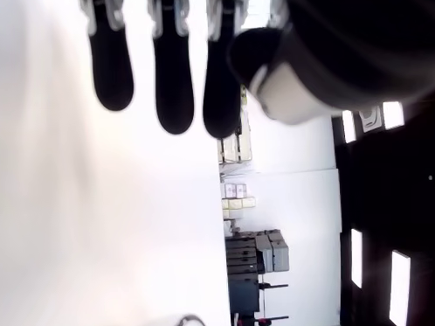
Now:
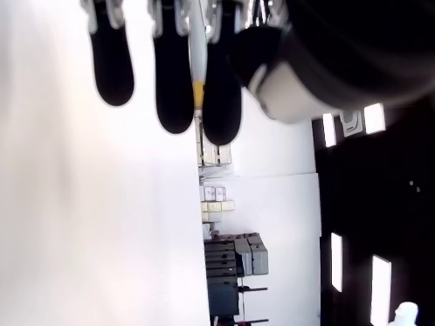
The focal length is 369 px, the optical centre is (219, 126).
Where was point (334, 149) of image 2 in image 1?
[353, 145]
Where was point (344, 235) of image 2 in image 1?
[365, 231]
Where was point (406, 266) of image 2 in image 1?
[426, 261]
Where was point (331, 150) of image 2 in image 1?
[351, 146]
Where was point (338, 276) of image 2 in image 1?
[358, 272]
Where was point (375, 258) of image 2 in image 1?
[394, 253]
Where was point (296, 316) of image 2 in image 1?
[316, 313]
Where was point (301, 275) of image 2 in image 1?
[322, 272]
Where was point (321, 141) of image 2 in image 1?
[340, 136]
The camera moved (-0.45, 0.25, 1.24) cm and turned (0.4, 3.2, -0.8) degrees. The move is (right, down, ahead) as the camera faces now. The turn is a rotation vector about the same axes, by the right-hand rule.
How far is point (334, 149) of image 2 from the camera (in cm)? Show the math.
Same point in image 1: (353, 145)
Lens distortion: too large to triangulate
Depth: about 417.0 cm
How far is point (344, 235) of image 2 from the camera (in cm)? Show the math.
Same point in image 1: (365, 231)
Lens distortion: too large to triangulate
Depth: about 382.6 cm
